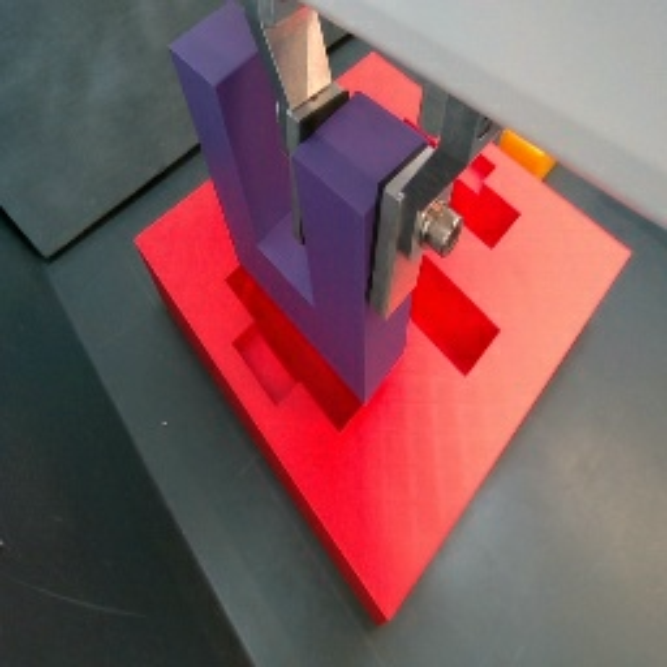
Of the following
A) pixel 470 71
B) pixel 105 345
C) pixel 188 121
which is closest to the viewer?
pixel 470 71

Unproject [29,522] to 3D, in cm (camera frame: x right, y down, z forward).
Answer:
(-11.7, 5.5, 15.9)

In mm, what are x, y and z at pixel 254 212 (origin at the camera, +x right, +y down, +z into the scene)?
(-33, -44, 191)

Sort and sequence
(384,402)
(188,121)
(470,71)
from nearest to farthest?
(470,71), (384,402), (188,121)

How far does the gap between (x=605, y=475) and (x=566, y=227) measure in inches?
4.78

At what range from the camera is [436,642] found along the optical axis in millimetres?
221

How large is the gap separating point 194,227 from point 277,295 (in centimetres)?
9.1

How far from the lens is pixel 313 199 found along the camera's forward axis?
13.2 cm

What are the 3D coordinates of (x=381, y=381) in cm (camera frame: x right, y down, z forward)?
(2.8, 1.7, 20.5)

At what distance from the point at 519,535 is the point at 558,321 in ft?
0.32

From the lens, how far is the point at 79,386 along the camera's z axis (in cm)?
25.7

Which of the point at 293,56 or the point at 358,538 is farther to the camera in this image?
the point at 358,538

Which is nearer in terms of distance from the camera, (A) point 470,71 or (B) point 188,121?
(A) point 470,71

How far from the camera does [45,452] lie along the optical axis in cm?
19.3

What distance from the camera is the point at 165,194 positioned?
0.36 metres

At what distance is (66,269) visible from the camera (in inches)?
12.98

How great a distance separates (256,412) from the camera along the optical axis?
220 millimetres

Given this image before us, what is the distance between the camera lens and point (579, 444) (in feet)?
0.86

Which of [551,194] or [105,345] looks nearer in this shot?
[551,194]

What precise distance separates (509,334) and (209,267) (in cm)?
18.4

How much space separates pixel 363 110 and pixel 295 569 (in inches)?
7.50

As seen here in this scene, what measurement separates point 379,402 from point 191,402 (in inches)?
5.32

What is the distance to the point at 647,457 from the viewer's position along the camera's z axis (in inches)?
10.19
